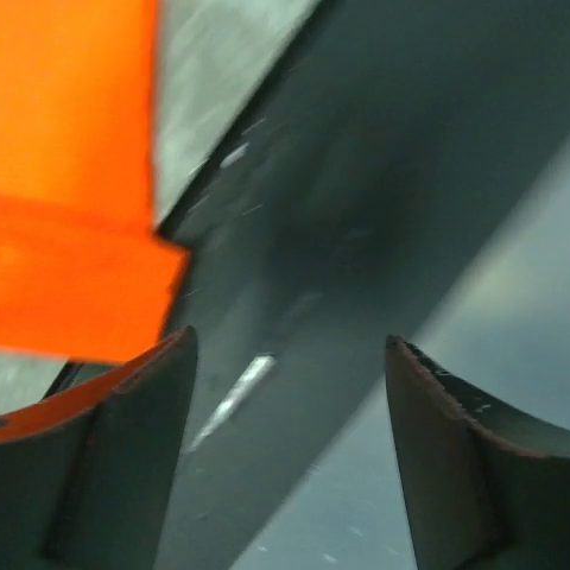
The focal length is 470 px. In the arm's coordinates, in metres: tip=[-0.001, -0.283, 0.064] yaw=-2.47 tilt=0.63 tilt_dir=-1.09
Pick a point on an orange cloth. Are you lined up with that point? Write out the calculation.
Orange cloth: pixel (50, 264)
Where the gripper would land if it went straight down: (277, 295)
Offset right in the image ~ -0.092 m
Offset up in the image ~ 0.016 m
Image right, in the arm's axes = (cos(yaw), sin(yaw)) = (cos(-2.47), sin(-2.47)) = (-0.783, -0.622)
Image up, in the arm's axes = (-sin(yaw), cos(yaw)) = (0.622, -0.783)
Move = offset right * image right + offset up * image up = -0.092 * (-0.783, -0.622) + 0.016 * (0.622, -0.783) = (0.082, 0.045) m
New position = tip + move = (-0.001, -0.283) + (0.082, 0.045) = (0.081, -0.238) m
Distance to move = sqrt(0.082**2 + 0.045**2) = 0.094 m
Lined up (within 0.02 m)? 0.094 >= 0.02, so no
